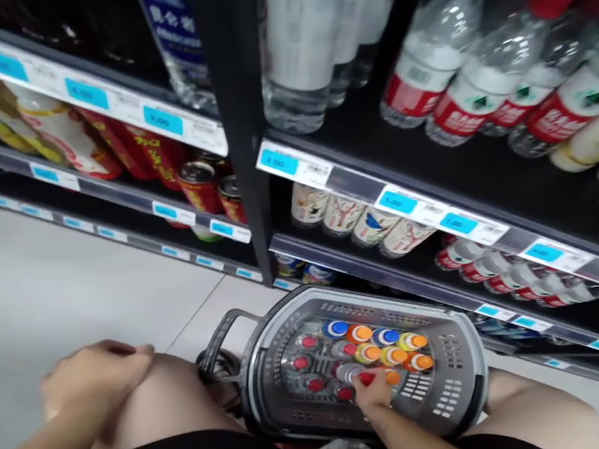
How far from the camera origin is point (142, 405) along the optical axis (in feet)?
1.203

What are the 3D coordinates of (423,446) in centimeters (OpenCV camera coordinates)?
(15.2, 37.4, 30.6)

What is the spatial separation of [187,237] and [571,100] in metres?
0.914

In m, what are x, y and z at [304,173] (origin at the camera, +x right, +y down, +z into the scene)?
(0.010, -0.071, 0.366)

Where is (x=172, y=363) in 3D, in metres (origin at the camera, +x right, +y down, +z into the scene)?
(-0.179, 0.267, 0.450)

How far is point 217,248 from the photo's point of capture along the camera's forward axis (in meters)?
0.946

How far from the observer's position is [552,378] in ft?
2.668

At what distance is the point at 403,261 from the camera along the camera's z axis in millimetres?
600

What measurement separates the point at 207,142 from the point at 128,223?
715 mm

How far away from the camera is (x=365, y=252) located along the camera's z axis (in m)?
0.612

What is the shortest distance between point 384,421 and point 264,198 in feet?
1.610

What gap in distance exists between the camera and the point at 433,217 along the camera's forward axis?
1.119 ft

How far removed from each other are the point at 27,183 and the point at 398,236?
1019 mm

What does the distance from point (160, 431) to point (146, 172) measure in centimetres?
52.4

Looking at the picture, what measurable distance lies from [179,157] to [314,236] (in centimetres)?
27.5

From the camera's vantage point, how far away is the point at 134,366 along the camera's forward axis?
389 millimetres

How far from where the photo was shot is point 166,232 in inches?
37.97

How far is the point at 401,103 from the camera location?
1.184 ft
